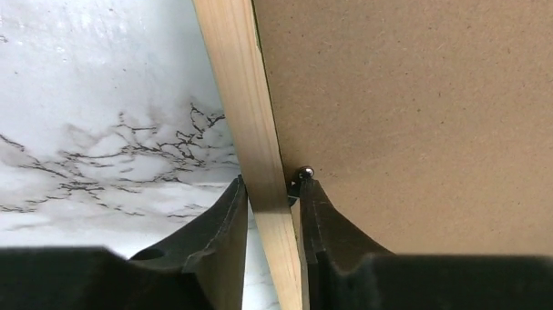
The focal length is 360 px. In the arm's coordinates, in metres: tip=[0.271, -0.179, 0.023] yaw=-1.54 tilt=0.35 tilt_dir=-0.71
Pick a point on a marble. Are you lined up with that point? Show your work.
Marble: at (118, 153)
Going straight down, the gripper lands at: (278, 188)
Error right in the picture: about -0.059 m
Error up in the picture: about 0.020 m
Picture right, in the arm's axes = (cos(yaw), sin(yaw)) = (cos(-1.54), sin(-1.54)) = (0.031, -1.000)
Picture up, in the arm's axes = (-sin(yaw), cos(yaw)) = (1.000, 0.031)
Move = error right * picture right + error up * picture up = -0.059 * (0.031, -1.000) + 0.020 * (1.000, 0.031) = (0.018, 0.060) m
Goal = tip + move = (0.271, -0.179) + (0.018, 0.060) = (0.289, -0.119) m
Length of the move = sqrt(0.018^2 + 0.060^2) = 0.063 m
Lined up (within 0.02 m)? 0.063 >= 0.02, so no
